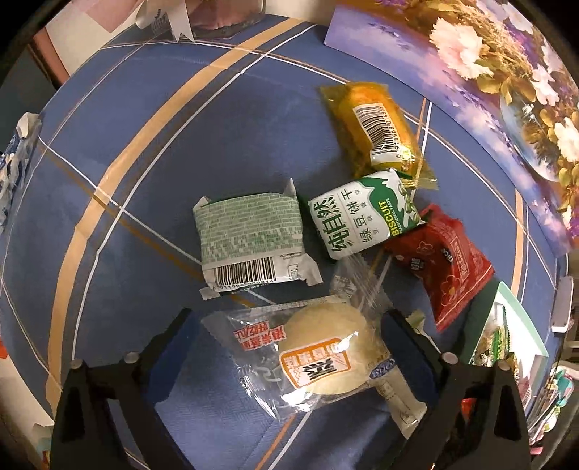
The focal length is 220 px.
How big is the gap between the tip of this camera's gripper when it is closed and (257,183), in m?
0.086

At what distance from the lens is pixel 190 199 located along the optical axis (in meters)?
0.144

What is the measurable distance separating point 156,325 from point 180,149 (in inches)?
5.31

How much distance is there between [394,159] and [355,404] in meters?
0.178

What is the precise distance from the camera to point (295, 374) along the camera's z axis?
3.77 inches

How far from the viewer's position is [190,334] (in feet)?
0.303

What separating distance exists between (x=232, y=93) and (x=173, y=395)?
0.845 ft

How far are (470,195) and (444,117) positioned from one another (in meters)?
0.111

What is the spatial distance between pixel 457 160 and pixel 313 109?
0.169 m

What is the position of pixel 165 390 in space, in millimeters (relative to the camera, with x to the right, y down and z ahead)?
(-47, 55, 63)

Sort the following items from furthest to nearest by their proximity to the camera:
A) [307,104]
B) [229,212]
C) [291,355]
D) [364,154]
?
[307,104]
[364,154]
[229,212]
[291,355]

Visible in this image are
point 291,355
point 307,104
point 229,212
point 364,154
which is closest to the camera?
point 291,355

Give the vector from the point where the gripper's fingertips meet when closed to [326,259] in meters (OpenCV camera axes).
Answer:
(0.025, -0.027, 0.015)

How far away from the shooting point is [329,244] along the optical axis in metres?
0.128

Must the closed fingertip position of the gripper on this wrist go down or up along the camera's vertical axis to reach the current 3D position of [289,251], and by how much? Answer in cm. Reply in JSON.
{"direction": "up", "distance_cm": 3.3}

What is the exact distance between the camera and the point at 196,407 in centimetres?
11.8

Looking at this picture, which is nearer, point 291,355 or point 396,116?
point 291,355

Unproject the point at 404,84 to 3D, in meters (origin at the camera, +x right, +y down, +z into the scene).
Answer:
(0.146, -0.208, 0.194)

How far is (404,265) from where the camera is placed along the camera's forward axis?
0.147 metres

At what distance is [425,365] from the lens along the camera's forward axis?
2.43 inches

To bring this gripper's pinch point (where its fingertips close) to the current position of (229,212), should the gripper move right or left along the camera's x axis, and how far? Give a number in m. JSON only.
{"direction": "left", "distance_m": 0.032}

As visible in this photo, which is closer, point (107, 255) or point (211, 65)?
point (107, 255)

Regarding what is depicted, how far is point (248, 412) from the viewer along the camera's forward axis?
0.122 meters

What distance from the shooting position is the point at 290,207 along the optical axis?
0.121 metres

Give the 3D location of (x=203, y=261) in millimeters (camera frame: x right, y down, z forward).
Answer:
(-45, 7, 112)

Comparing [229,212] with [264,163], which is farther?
[264,163]

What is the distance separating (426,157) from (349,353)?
19.0cm
